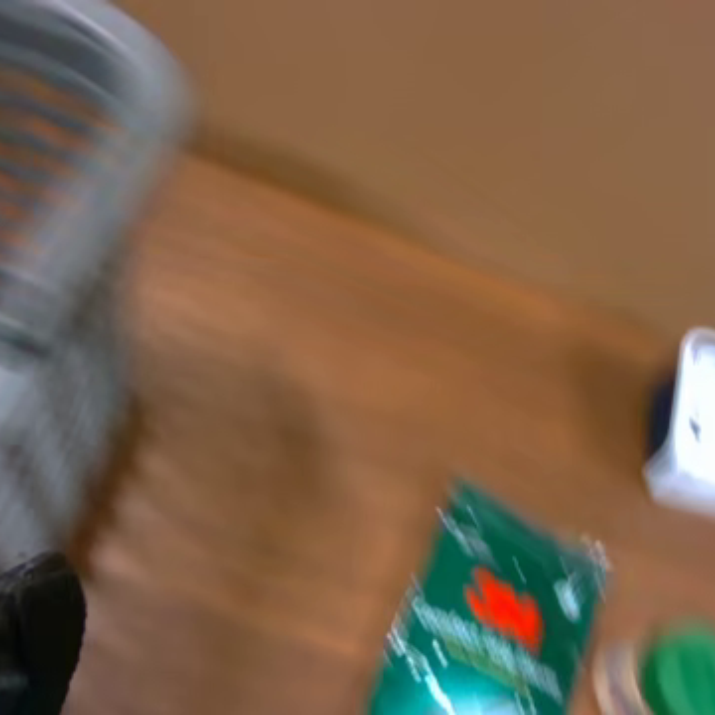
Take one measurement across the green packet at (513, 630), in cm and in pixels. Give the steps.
True size ≈ 13.7 cm
Edge pixels: (408, 595), (583, 654)
Size in the image = √((583 − 408)² + (654 − 595)²) = 185 px
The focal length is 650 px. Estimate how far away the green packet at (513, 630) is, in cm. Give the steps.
Distance = focal length × true size ÷ size in the image = 650 × 13.7 ÷ 185 = 48.1 cm
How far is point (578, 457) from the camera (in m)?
0.564
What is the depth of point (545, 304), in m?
0.651
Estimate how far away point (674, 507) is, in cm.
56.3
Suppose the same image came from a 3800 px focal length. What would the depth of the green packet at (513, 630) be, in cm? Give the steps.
Distance = focal length × true size ÷ size in the image = 3800 × 13.7 ÷ 185 = 281.4 cm
